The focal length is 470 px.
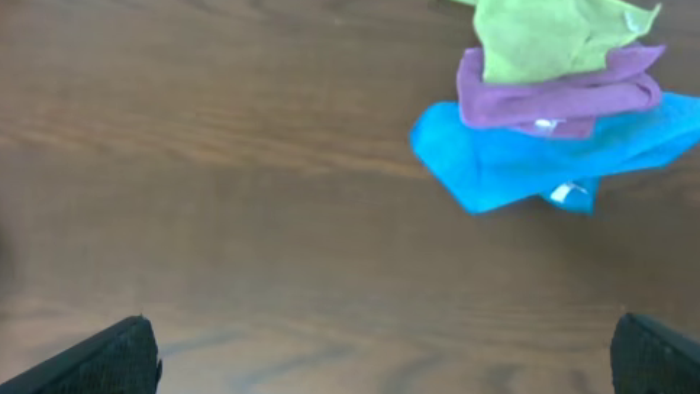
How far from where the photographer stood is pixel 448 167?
0.505m

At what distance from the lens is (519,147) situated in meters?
0.489

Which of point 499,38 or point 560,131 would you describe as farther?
point 499,38

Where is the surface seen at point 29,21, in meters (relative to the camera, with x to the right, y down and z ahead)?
(-0.425, -0.235, 0.637)

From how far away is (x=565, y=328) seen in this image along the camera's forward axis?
439 millimetres

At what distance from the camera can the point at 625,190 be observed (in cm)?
48.8

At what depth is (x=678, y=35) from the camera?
0.562 meters

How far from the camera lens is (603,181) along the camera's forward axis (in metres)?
0.493

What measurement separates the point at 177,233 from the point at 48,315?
141 millimetres

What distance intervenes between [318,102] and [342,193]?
12.2cm

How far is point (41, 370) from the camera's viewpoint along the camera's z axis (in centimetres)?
7.4

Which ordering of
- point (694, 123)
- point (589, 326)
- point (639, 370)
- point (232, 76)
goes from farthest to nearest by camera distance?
point (232, 76)
point (694, 123)
point (589, 326)
point (639, 370)

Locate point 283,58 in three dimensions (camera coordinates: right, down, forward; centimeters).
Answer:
(-8.2, -17.3, 58.5)

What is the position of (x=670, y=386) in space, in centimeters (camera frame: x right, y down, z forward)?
(5.3, 3.1, 7.5)

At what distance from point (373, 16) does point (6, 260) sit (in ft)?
1.633

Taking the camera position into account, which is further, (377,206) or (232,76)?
(232,76)

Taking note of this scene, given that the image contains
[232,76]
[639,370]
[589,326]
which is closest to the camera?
[639,370]

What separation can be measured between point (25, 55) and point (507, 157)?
2.004ft

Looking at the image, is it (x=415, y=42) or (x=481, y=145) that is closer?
(x=481, y=145)

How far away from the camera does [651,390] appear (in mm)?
80

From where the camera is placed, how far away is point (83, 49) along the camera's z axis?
0.611m

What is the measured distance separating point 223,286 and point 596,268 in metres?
0.373

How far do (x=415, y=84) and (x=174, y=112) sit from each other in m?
0.288
